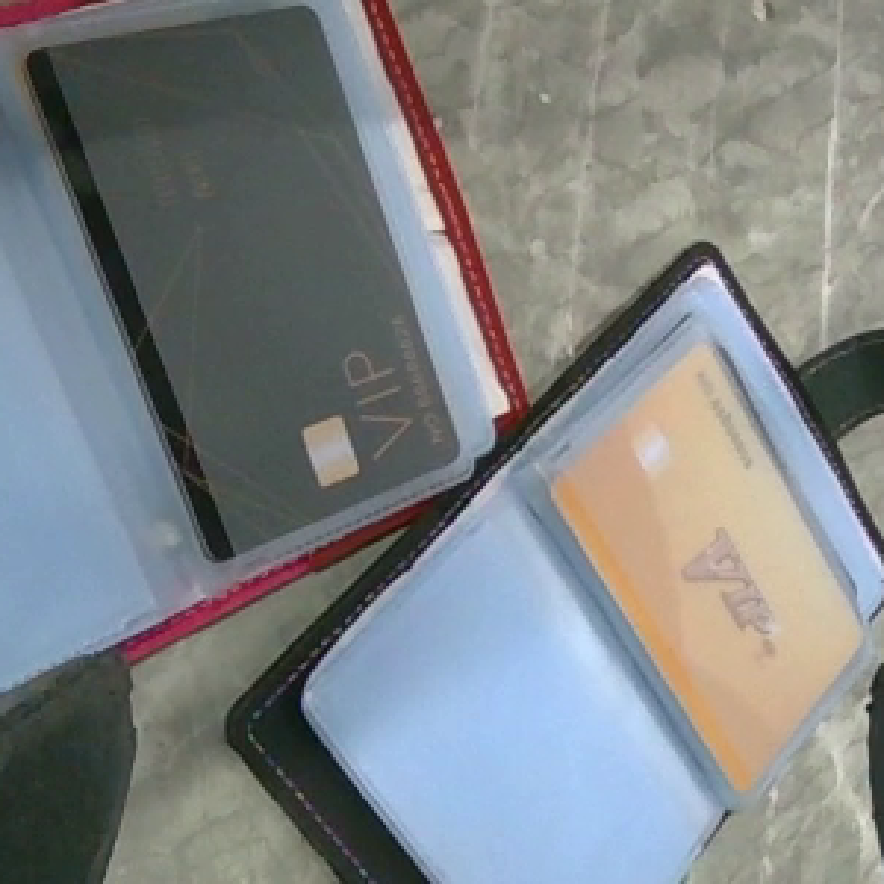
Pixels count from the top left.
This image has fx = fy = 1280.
(1) A curtain drawn sideways across the camera's view hides the orange card at column 676, row 499 sooner than the dark card at column 198, row 116. Was it drawn from the left or right?
A: left
B: right
Solution: B: right
(2) Knock the orange card at column 676, row 499 into the dark card at column 198, row 116: which way does the dark card at column 198, row 116 go on camera, right or left?
A: left
B: right
Solution: A: left
(3) A horizontal line sweeps up the photo from the bottom edge. Which of the dark card at column 198, row 116 or the orange card at column 676, row 499 does it touch first?
A: the dark card
B: the orange card
Solution: B: the orange card
